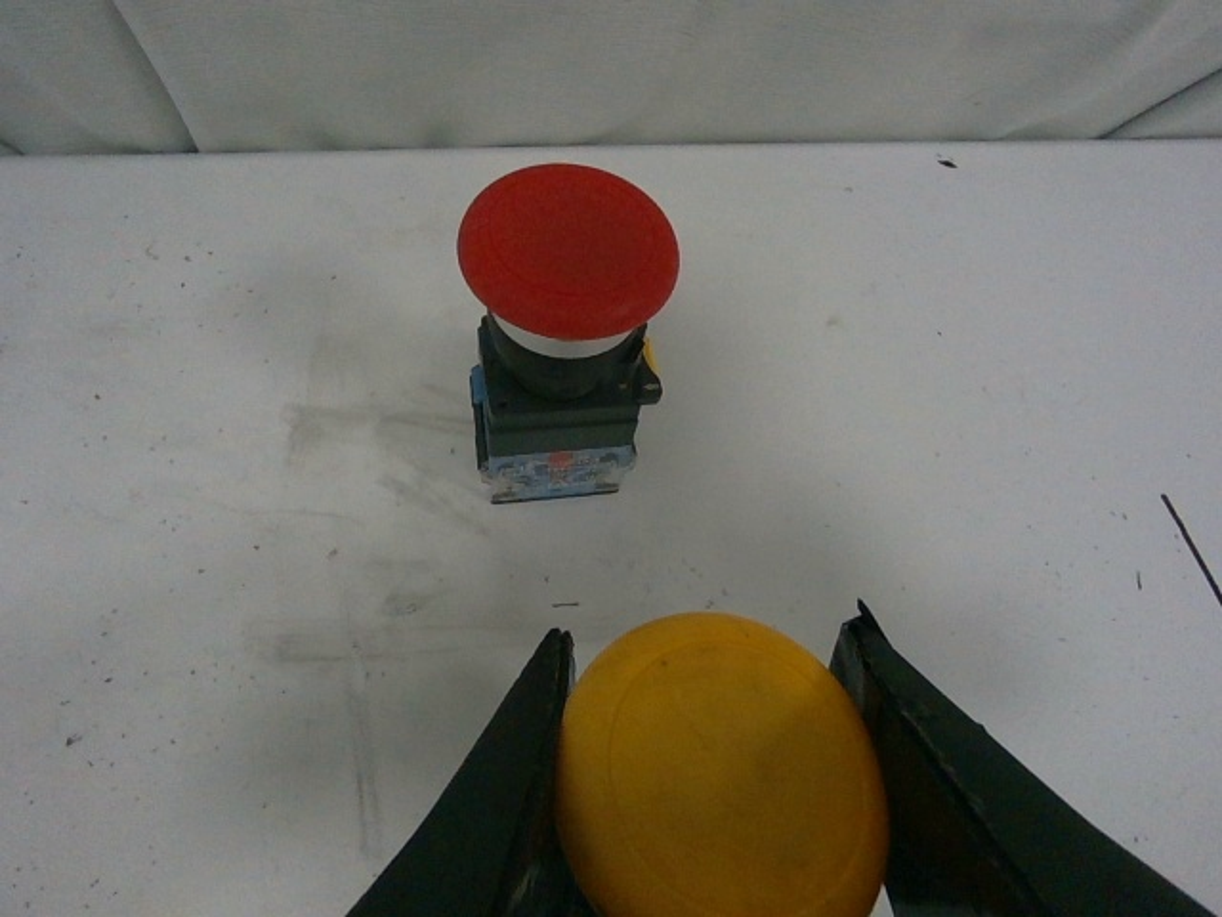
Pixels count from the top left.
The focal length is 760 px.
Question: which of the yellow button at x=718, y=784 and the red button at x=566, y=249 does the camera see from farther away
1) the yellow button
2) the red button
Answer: 2

